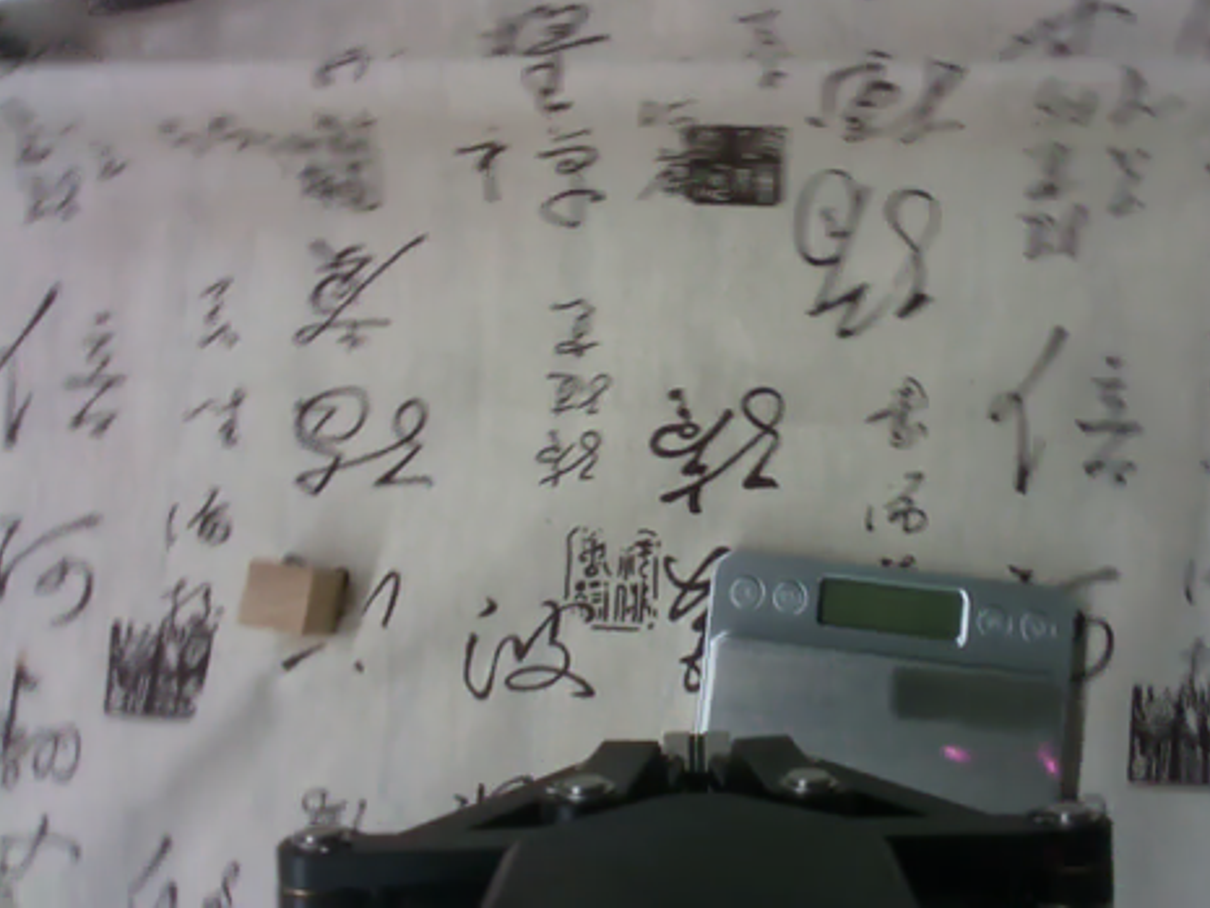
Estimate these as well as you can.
- Give an estimate of the overall length of the block @ [292, 599].
A. 2 inches
B. 4 inches
C. 1 inch
- C
- Check whether the width of the block @ [292, 599] is under 0.3 inches.
A. No
B. Yes
- A
- How much is the distance from the block @ [292, 599] to the scale @ [893, 675]?
A. 7 inches
B. 10 inches
- A
